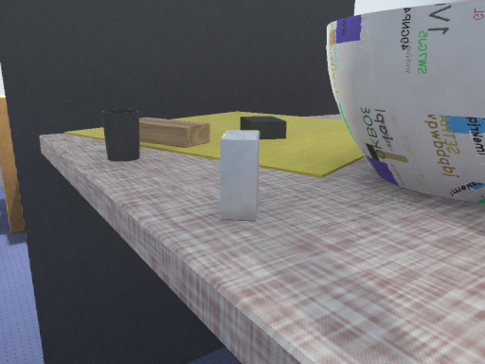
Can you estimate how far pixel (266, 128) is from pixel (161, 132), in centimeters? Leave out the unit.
13.8
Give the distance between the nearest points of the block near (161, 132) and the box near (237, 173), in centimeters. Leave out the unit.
19.6
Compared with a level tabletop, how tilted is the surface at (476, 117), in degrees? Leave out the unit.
68
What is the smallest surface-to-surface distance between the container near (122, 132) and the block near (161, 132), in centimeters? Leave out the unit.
5.4
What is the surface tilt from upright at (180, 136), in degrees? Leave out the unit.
0
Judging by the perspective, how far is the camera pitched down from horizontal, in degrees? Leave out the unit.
16
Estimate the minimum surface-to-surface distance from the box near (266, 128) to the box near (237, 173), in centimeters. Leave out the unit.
25.3
